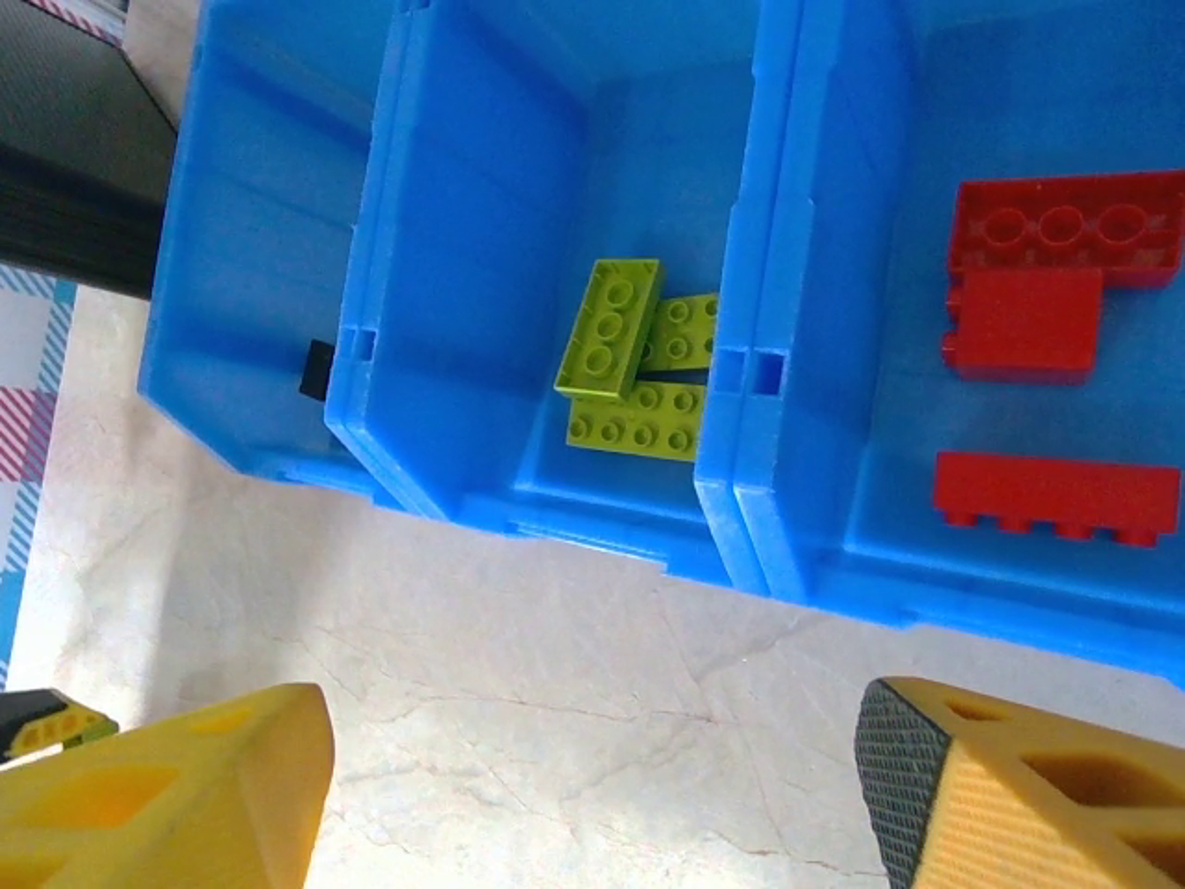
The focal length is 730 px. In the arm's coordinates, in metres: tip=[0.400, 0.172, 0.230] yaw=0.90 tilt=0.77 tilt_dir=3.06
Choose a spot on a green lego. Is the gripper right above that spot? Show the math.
Green lego: at (615, 315)
Where the gripper would land: (837, 624)
Gap right in the picture ≈ -0.087 m
Gap up in the picture ≈ 0.125 m
Picture right, in the arm's axes = (cos(yaw), sin(yaw)) = (cos(0.90), sin(0.90)) = (0.622, 0.783)
Picture up, in the arm's axes = (-sin(yaw), cos(yaw)) = (-0.783, 0.622)
Move = gap right × picture right + gap up × picture up = -0.087 × (0.622, 0.783) + 0.125 × (-0.783, 0.622) = (-0.152, 0.010) m
Target = tip + move = (0.400, 0.172) + (-0.152, 0.010) = (0.248, 0.182) m
Length of the move = √((-0.152)² + 0.010²) = 0.152 m
Lined up (within 0.02 m)? 0.152 ≥ 0.02, so no
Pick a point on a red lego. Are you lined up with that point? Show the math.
Red lego: at (1134, 500)
Where the gripper would land: (837, 624)
Gap right in the picture ≈ 0.082 m
Gap up in the picture ≈ 0.036 m
Picture right, in the arm's axes = (cos(yaw), sin(yaw)) = (cos(0.90), sin(0.90)) = (0.622, 0.783)
Picture up, in the arm's axes = (-sin(yaw), cos(yaw)) = (-0.783, 0.622)
Move = gap right × picture right + gap up × picture up = 0.082 × (0.622, 0.783) + 0.036 × (-0.783, 0.622) = (0.023, 0.087) m
Target = tip + move = (0.400, 0.172) + (0.023, 0.087) = (0.423, 0.259) m
Length of the move = √(0.023² + 0.087²) = 0.090 m
Lined up (within 0.02 m)? 0.090 ≥ 0.02, so no
